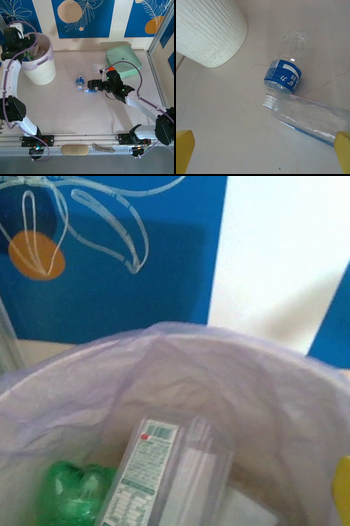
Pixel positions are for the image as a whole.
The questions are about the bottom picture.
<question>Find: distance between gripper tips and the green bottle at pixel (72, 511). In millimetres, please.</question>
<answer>163 mm</answer>
